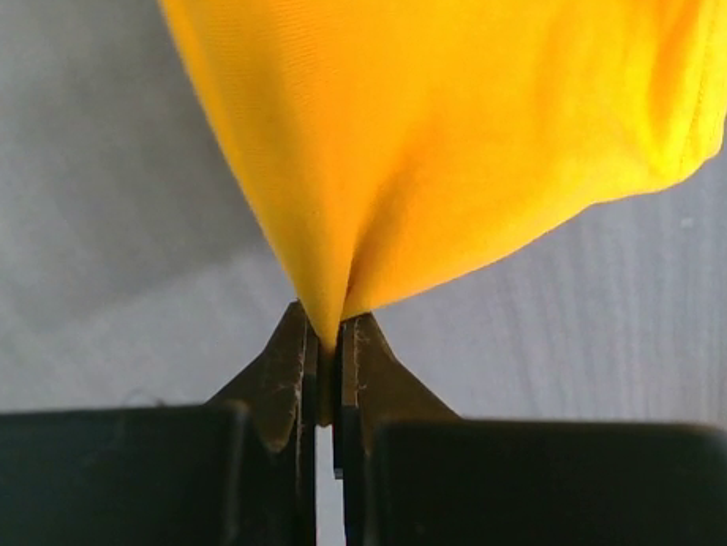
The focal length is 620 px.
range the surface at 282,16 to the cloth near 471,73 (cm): 7
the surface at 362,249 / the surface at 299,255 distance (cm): 3
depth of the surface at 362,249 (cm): 17
